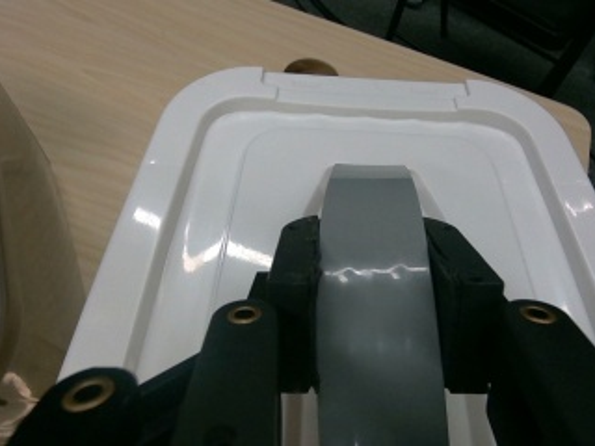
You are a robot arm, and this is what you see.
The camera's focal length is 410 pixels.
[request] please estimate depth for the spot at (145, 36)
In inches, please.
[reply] 14.8 inches or so.
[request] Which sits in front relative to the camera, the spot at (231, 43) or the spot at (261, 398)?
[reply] That would be the spot at (261, 398).
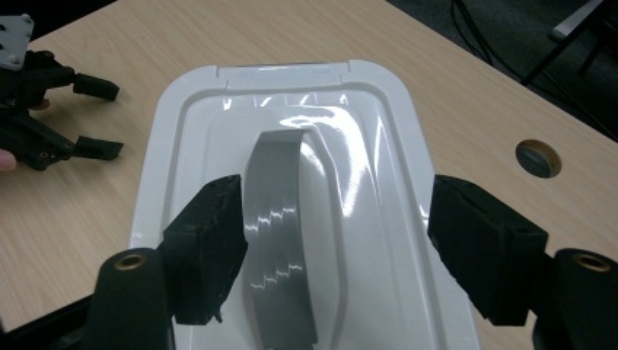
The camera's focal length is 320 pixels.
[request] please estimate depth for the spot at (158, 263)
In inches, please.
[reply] 2.5 inches or so.
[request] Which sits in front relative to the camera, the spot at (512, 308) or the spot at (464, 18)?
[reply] That would be the spot at (512, 308).
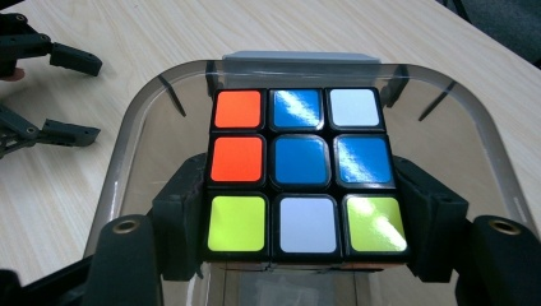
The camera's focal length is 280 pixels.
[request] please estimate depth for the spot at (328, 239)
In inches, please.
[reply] 2.8 inches or so.
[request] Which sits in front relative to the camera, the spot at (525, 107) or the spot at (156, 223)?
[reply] That would be the spot at (156, 223).
